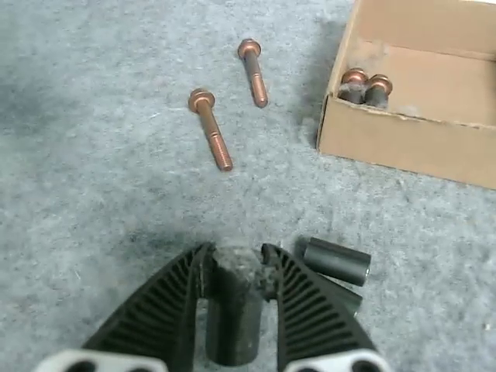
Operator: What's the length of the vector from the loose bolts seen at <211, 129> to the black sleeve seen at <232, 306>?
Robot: 161 millimeters
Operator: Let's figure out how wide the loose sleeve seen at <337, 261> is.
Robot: 17 millimeters
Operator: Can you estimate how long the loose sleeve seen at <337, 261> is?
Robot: 41 millimeters
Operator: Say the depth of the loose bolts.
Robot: 246 millimeters
